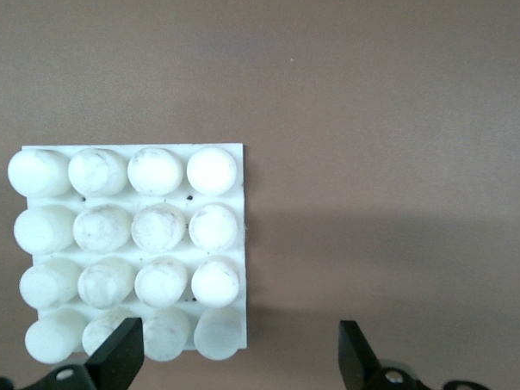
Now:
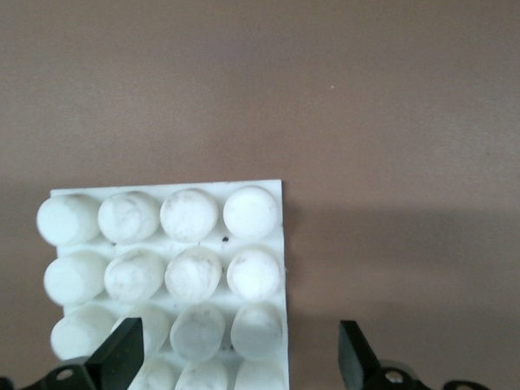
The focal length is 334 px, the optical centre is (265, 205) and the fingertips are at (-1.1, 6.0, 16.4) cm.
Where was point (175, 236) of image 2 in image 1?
[141, 190]
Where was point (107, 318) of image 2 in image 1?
[75, 268]
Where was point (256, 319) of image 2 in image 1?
[215, 269]
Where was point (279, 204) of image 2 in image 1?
[240, 165]
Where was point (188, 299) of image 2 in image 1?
[152, 248]
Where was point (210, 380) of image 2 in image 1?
[172, 325]
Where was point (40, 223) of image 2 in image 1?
[11, 174]
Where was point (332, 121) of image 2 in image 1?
[291, 92]
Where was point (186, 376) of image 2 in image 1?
[149, 322]
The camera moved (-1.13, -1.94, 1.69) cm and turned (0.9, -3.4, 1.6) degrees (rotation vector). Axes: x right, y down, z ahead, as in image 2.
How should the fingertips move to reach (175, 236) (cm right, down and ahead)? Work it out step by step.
Same point in image 1: (141, 190)
Lens distortion: small
Corrected for the turn = (141, 190) rotated by (-0.9, 3.4, -1.6) degrees = (163, 199)
Disparity in y = 199 - 236 = -37 px
Pixels from centre = 199 - 205 = -6 px
Depth = (focal length * move down - pixels from centre * move ahead) / disparity = (334 * (-1.94) - (-6) * 1.69) / (-37) = (-647.96 - (-10.14)) / (-37) = -637.82 / (-37) = 17.2 cm
Right of the camera = (x - centre x) * depth / focal length = (175 - 265) * 17.2 / 334 = -4.6 cm
Down from the camera = (y - centre y) * depth / focal length = (236 - 205) * 17.2 / 334 = 1.6 cm
Offset = (right, down, depth) - fingertips = (-4.6, 1.6, 17.2) - (-1.1, 6.0, 16.4) = (-3.5, -4.4, 0.8) cm
Would the fingertips close on that exact spot? no
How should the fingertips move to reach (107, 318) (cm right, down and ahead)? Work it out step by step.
Same point in image 1: (75, 268)
Lens distortion: small
Corrected for the turn = (75, 268) rotated by (-0.9, 3.4, -1.6) degrees = (102, 276)
Disparity in y = 276 - 318 = -42 px
Pixels from centre = 276 - 205 = 71 px
Depth = (focal length * move down - pixels from centre * move ahead) / disparity = (334 * (-1.94) - 71 * 1.69) / (-42) = (-647.96 - 119.99) / (-42) = -767.95 / (-42) = 18.3 cm
Right of the camera = (x - centre x) * depth / focal length = (107 - 265) * 18.3 / 334 = -8.7 cm
Down from the camera = (y - centre y) * depth / focal length = (318 - 205) * 18.3 / 334 = 6.2 cm
Offset = (right, down, depth) - fingertips = (-8.7, 6.2, 18.3) - (-1.1, 6.0, 16.4) = (-7.6, 0.2, 1.9) cm
Would the fingertips close on that exact spot? no
